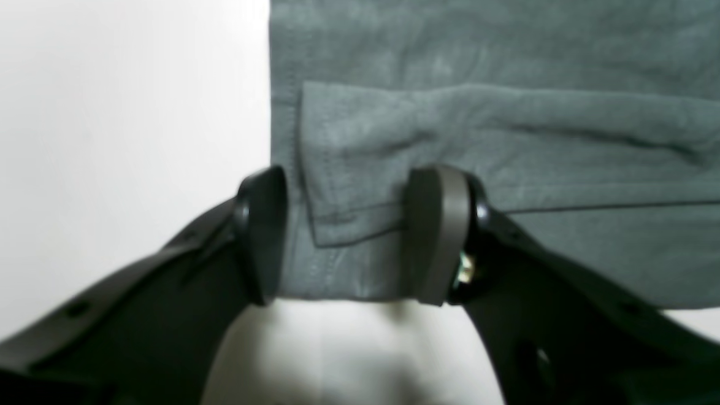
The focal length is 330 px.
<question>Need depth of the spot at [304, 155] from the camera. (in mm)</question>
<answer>approximately 123 millimeters</answer>
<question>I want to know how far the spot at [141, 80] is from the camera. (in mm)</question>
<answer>approximately 135 millimeters</answer>
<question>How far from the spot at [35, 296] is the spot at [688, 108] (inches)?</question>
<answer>approximately 11.8 inches</answer>
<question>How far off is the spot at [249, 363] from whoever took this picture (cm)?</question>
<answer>approximately 15.7 centimeters</answer>
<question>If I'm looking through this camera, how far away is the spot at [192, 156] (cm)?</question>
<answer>approximately 14.0 centimeters</answer>
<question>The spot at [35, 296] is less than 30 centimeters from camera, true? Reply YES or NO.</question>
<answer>YES</answer>
